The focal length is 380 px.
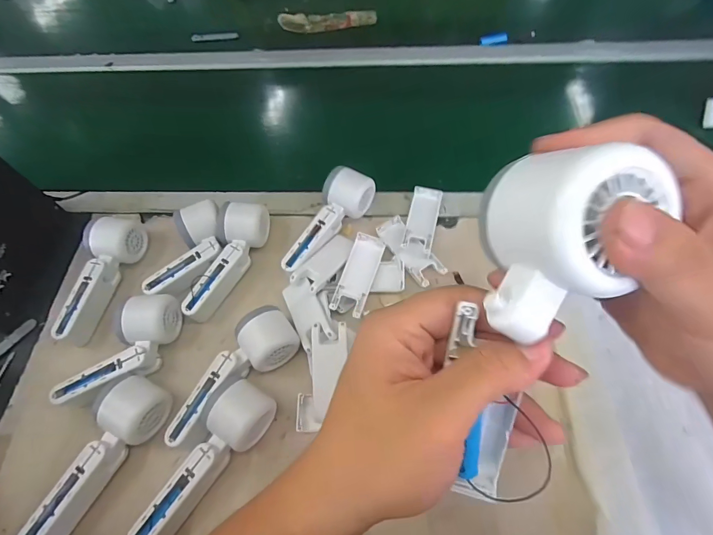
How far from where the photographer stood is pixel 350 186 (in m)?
0.50

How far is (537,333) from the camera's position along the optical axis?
15.6 cm

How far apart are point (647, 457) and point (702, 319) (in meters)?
0.33

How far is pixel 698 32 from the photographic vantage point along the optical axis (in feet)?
2.86

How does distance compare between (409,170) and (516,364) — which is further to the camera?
(409,170)

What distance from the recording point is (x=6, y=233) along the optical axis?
0.47 meters

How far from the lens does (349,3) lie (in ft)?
3.15

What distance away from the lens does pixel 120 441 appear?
0.39 m

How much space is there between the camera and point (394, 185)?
31.81 inches

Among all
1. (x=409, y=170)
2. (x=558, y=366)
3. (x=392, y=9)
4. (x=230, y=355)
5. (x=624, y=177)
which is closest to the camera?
(x=624, y=177)

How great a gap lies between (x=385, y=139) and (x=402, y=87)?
3.94 inches

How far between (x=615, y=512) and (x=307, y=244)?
41.7 cm

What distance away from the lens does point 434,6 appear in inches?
39.73

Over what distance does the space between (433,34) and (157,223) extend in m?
0.93

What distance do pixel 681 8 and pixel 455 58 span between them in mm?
637

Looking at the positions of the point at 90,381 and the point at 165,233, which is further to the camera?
the point at 165,233

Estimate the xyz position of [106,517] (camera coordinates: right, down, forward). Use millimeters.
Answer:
(-252, 252, 382)

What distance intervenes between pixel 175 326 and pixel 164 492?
0.18 meters

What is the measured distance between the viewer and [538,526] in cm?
35.9

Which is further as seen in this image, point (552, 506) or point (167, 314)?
point (167, 314)

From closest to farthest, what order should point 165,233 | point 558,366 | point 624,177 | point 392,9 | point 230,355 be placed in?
1. point 624,177
2. point 558,366
3. point 230,355
4. point 165,233
5. point 392,9

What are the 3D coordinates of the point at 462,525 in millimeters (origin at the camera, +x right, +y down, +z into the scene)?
(100, 245, 361)

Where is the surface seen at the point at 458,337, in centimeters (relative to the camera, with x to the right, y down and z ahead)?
(4.9, 3.3, 18.2)
